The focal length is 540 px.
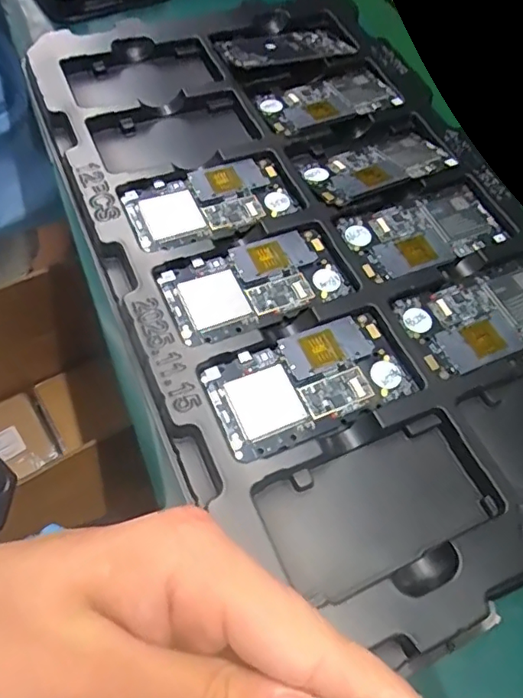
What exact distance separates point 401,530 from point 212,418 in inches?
5.07

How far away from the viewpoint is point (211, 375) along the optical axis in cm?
34.5

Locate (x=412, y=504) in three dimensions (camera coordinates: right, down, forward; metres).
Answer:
(0.090, 0.093, 0.321)

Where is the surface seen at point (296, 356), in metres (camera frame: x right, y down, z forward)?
(0.023, 0.005, 0.357)

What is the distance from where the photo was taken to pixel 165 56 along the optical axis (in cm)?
52.7

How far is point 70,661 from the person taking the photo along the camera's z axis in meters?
0.13

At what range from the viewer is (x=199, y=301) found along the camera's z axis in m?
0.37

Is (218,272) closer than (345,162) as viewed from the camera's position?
Yes

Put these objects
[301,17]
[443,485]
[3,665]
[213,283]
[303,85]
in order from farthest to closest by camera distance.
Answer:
[301,17], [303,85], [213,283], [443,485], [3,665]

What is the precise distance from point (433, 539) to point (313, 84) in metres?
0.41

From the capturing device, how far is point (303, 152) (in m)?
0.46

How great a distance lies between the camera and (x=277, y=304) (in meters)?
0.38

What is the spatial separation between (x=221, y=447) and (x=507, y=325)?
220mm

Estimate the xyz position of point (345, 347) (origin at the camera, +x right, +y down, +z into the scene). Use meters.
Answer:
(0.057, -0.001, 0.363)

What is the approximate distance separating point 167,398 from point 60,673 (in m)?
0.20

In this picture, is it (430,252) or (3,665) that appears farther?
(430,252)

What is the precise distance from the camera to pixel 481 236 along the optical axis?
0.42m

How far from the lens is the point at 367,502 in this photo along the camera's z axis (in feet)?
1.05

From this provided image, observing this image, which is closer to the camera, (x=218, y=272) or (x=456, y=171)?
(x=218, y=272)

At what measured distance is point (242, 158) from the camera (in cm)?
44.9

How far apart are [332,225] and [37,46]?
32.5cm

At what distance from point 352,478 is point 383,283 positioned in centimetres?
14.8

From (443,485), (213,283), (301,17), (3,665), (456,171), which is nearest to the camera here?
(3,665)
